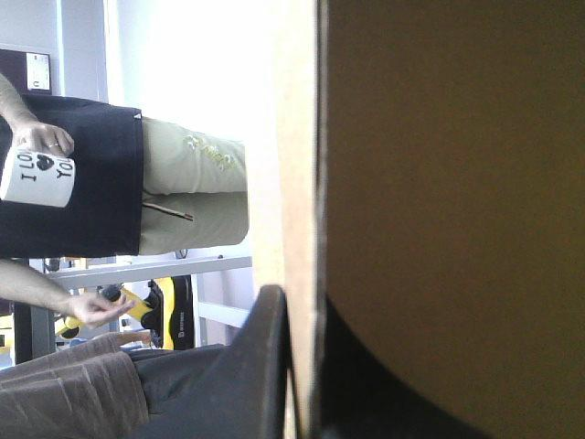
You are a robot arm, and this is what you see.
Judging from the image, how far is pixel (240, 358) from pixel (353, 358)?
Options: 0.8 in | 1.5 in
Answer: 0.8 in
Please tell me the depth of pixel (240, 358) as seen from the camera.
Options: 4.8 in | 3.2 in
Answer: 3.2 in
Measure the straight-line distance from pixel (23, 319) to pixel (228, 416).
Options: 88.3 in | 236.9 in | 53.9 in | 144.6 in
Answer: 53.9 in
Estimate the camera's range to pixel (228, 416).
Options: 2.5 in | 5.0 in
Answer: 2.5 in
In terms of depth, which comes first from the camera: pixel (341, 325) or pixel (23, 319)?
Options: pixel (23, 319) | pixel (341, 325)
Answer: pixel (341, 325)
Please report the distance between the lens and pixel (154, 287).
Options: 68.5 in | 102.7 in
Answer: 102.7 in
